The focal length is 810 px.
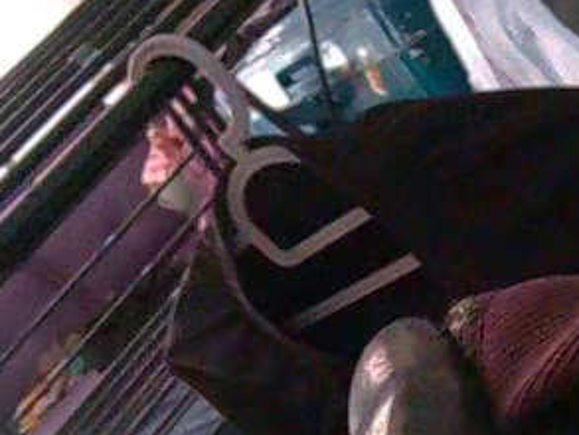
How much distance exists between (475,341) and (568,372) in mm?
13

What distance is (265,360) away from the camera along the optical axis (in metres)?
0.437

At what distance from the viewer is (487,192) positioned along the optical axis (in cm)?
34.6

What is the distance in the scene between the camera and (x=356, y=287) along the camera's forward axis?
40.9 centimetres

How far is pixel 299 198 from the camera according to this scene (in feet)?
1.383

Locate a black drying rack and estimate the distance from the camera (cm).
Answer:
[54, 173], 36.3 cm

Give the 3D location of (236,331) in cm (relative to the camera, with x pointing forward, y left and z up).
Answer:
(44.2, 2.8, -6.2)

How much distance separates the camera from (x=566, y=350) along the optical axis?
6.6 centimetres

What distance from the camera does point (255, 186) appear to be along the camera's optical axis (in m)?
0.421

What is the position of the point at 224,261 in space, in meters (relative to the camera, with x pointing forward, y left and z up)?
(0.417, 0.032, -0.023)

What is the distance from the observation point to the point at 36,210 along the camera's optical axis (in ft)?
1.172

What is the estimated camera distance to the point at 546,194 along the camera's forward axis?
34.3 cm
